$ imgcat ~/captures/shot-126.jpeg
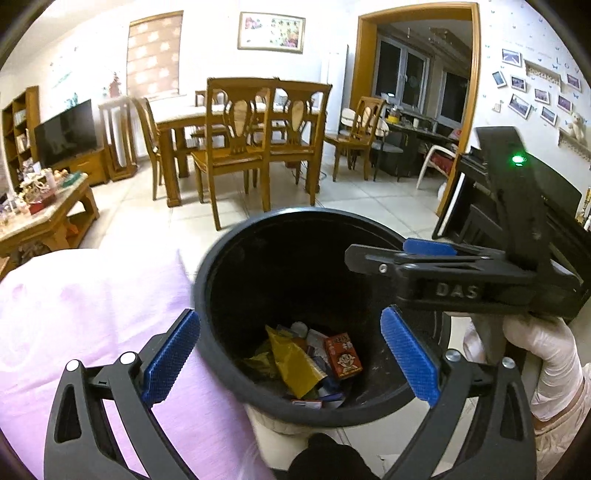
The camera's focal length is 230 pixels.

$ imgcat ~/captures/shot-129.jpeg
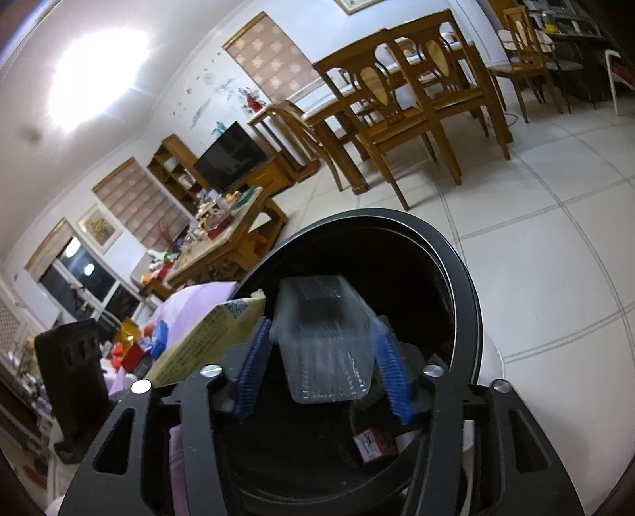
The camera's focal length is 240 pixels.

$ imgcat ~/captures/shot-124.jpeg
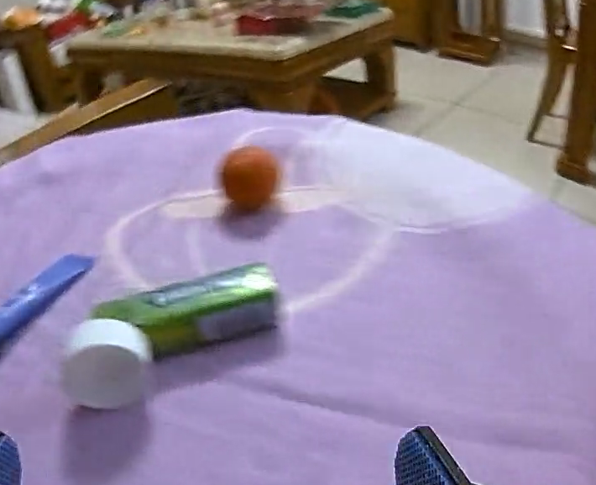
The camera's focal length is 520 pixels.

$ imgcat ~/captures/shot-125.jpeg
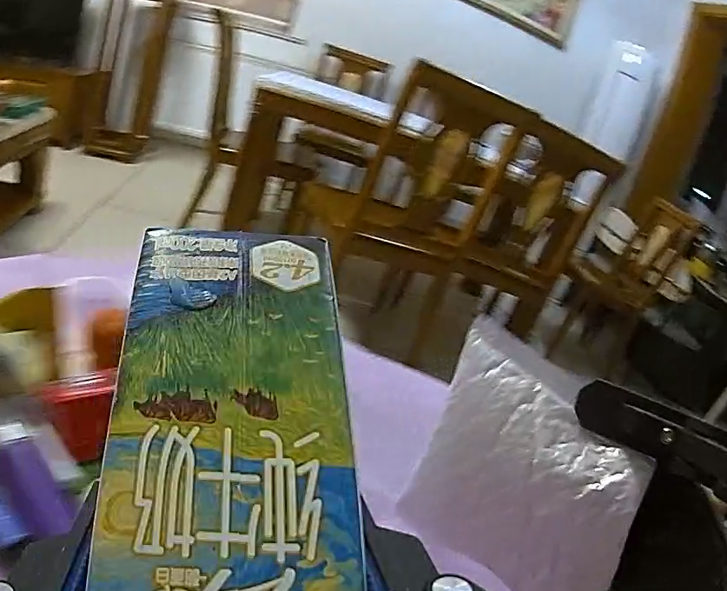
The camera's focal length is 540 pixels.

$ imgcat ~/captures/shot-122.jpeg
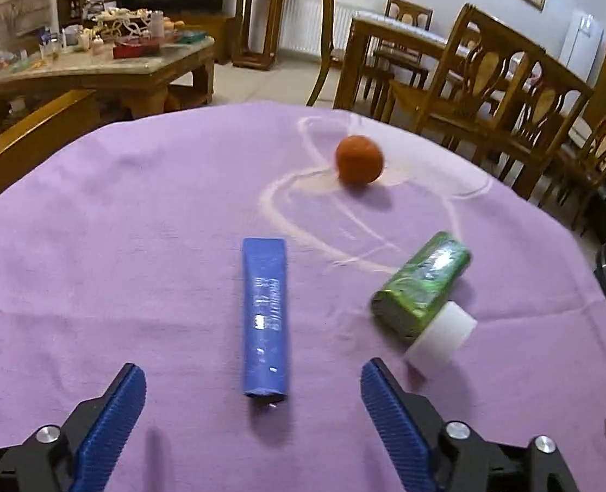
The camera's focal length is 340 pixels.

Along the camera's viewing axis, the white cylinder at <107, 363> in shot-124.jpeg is 0.19 m out.
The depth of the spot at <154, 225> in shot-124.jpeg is 0.31 m.
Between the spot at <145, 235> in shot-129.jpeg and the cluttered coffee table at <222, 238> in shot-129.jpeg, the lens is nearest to the cluttered coffee table at <222, 238> in shot-129.jpeg.
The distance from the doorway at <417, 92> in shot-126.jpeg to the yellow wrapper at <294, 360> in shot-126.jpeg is 5.22 m.
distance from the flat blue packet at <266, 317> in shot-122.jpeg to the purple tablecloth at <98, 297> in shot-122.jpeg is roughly 0.08 m
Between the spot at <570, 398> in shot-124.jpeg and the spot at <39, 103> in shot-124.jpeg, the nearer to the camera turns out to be the spot at <570, 398> in shot-124.jpeg.
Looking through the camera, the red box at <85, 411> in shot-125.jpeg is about 0.21 m away.
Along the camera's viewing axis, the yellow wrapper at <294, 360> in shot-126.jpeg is 0.36 m out.
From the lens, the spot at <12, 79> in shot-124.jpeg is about 2.60 m away.
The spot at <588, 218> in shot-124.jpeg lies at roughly 1.54 m from the camera.
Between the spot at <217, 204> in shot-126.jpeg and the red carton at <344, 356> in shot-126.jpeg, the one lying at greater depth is the spot at <217, 204> in shot-126.jpeg.
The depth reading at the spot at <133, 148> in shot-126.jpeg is 2.34 m.
